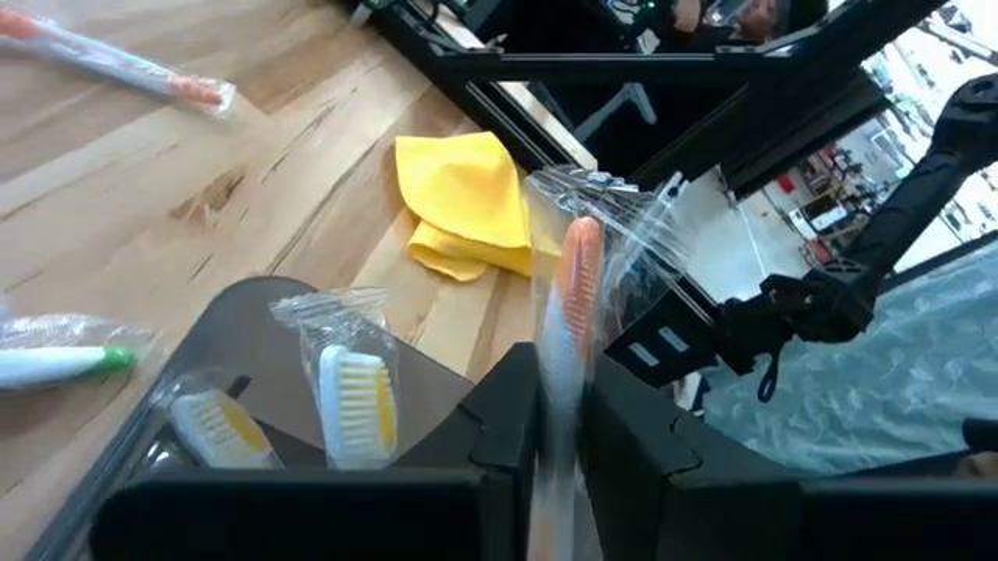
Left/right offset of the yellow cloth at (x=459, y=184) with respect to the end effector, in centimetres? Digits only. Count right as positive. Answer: -4.3
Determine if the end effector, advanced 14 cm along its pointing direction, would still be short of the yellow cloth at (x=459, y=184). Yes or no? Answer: yes
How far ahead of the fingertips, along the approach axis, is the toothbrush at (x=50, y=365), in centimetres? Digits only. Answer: 5.3
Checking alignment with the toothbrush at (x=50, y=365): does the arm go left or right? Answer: left
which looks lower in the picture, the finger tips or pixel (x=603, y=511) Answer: pixel (x=603, y=511)
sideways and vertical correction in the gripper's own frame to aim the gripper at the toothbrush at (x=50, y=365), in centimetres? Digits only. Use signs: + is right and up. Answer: (-16.3, -2.8)
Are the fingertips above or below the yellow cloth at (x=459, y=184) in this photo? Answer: below
